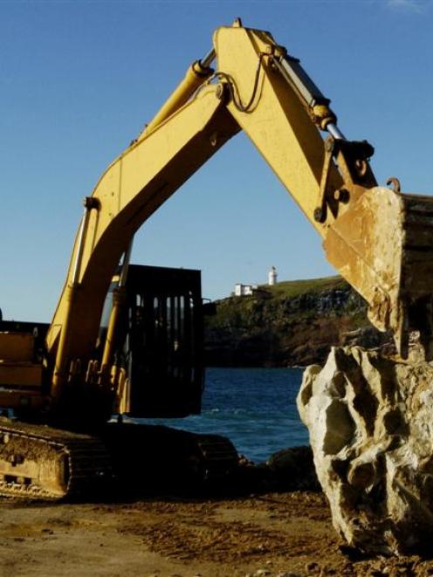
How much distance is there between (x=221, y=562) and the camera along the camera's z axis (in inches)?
327

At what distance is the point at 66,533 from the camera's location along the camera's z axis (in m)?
9.57

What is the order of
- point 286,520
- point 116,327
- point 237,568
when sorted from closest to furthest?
point 237,568 < point 286,520 < point 116,327

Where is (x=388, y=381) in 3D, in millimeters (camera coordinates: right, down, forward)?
(1167, 636, 7211)

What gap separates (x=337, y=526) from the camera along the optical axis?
24.9 feet

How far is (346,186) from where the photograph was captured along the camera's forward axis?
7.84 metres

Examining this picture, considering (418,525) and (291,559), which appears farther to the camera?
(291,559)

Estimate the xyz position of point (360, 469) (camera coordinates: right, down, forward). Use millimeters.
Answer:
(959, 1199, 7031)

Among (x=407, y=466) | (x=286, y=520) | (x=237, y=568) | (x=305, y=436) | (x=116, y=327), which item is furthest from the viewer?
(x=305, y=436)

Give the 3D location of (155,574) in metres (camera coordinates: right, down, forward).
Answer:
(-0.45, 2.11, 7.82)

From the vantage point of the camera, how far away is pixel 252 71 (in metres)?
9.61

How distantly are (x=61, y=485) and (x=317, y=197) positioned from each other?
4.97 meters

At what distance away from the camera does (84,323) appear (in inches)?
507

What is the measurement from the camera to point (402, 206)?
22.5ft

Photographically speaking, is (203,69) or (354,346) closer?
(354,346)

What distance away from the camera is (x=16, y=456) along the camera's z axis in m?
12.2

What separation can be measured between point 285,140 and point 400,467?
3.18 m

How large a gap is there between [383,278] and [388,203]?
1.62 feet

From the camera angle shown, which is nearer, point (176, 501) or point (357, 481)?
point (357, 481)

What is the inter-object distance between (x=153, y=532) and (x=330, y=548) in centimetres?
198

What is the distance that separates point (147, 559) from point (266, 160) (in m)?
3.46

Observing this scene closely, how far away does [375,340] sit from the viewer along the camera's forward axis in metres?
78.2

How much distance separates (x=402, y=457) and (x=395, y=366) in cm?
68
